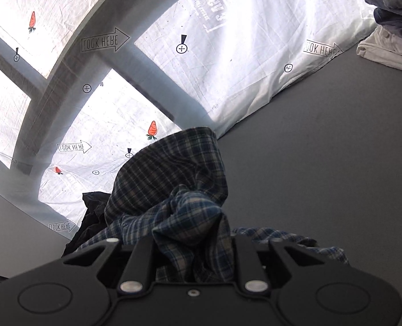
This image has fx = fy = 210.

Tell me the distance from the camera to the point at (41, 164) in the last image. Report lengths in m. 0.708 m
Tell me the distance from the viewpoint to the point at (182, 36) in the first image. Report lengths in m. 0.464 m
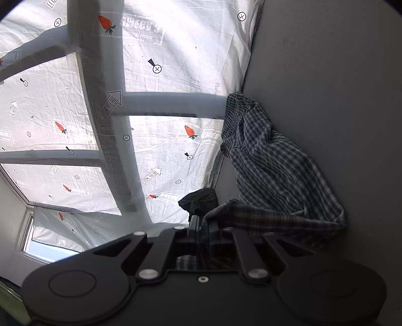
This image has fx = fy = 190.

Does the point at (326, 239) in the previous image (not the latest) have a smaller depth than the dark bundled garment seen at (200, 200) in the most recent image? Yes
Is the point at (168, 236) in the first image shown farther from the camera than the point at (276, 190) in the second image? No
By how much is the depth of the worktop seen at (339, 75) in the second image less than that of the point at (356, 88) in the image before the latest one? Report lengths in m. 0.194 m
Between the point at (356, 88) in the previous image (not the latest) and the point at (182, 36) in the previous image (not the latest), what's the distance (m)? 0.425 m
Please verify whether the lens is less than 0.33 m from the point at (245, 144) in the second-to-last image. No
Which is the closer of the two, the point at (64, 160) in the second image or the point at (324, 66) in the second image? The point at (324, 66) in the second image
